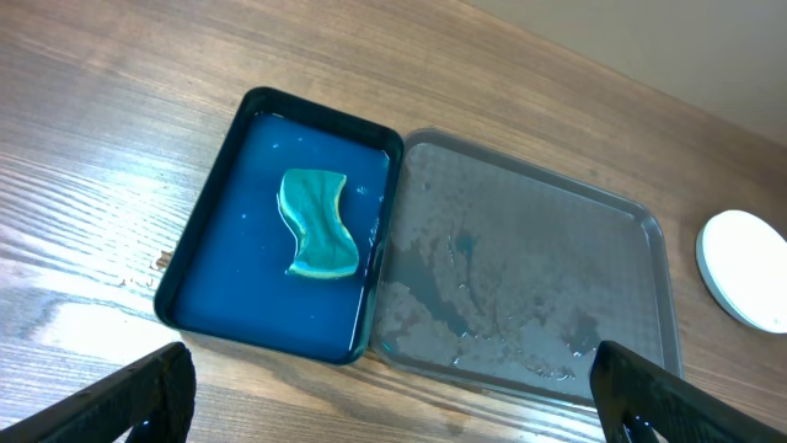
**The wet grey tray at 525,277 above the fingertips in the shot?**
Yes

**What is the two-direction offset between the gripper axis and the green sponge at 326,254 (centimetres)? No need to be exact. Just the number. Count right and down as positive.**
-7, 13

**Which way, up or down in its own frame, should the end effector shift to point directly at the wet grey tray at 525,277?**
down

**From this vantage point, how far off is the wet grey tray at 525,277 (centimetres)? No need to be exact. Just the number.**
49

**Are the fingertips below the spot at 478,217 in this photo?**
Yes

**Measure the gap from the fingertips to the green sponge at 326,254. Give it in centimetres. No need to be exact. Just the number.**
31

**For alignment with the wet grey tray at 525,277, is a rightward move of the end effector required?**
Yes

